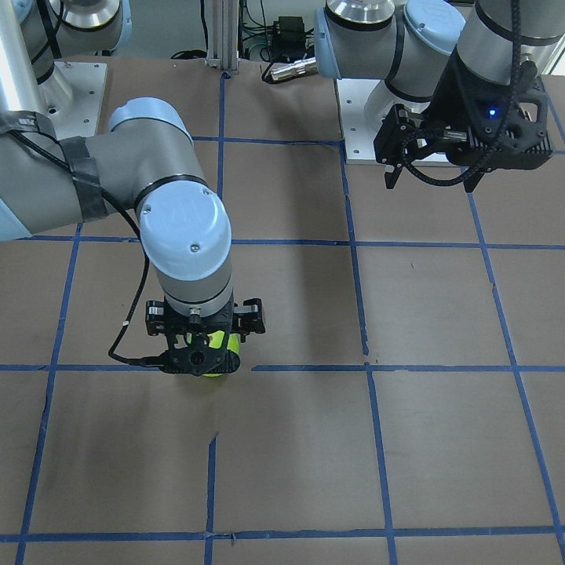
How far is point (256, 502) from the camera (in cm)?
75.7
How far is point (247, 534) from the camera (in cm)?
73.7
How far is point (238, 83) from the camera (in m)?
1.168
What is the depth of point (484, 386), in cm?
85.9
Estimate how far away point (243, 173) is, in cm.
104.8
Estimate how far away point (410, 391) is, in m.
0.847
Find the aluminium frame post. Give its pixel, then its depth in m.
(224, 15), 1.087 m
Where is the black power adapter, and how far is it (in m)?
(291, 28), 2.218 m
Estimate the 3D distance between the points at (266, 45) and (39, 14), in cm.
148.4
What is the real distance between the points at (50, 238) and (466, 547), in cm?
80.7
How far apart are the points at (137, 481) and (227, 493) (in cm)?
12.6
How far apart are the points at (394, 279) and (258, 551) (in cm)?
48.5
